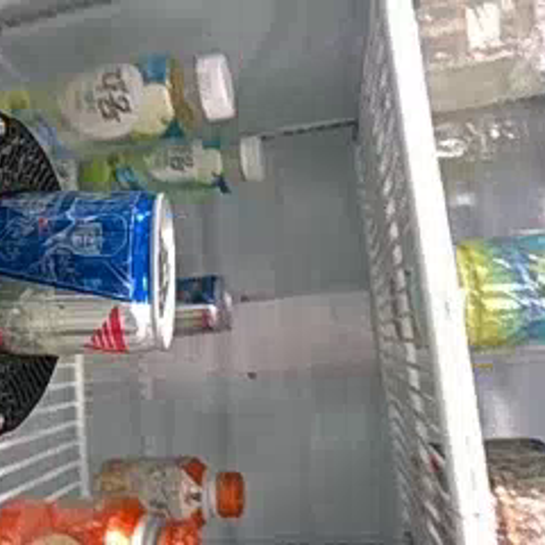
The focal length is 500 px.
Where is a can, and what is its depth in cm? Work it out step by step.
Position in the image: (205, 305)
Edge pixels: (204, 278), (204, 332)
Size in the image = 332 - 278 = 54 px
True size ~ 4.8 cm
Distance = focal length * true size / size in the image = 500 * 4.8 / 54 = 44.4 cm
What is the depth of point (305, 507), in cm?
53.8
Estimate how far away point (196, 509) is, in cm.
41.3
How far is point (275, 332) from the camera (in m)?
0.57
